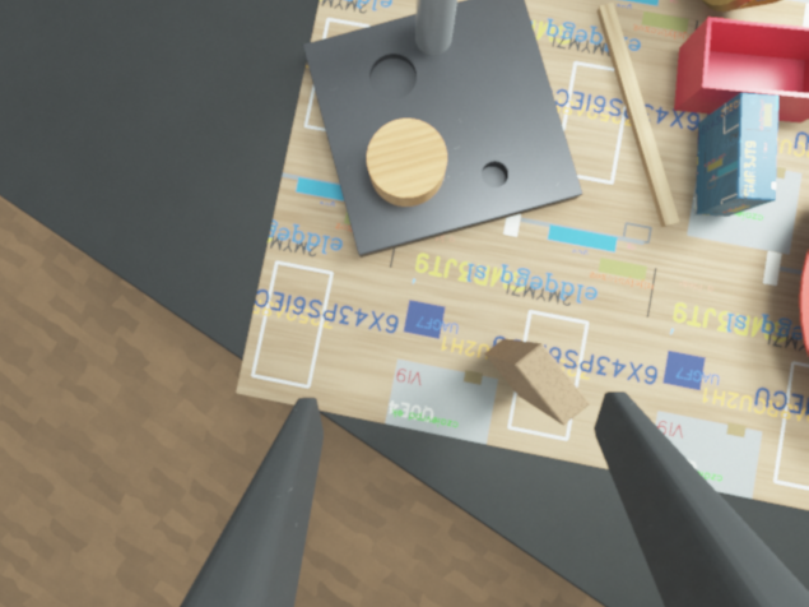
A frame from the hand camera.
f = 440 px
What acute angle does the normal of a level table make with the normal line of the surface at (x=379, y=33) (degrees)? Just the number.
0
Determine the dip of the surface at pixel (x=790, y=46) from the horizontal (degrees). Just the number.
90
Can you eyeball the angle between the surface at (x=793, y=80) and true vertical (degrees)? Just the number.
90
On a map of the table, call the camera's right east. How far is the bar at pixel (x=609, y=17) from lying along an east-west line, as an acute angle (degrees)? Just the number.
75
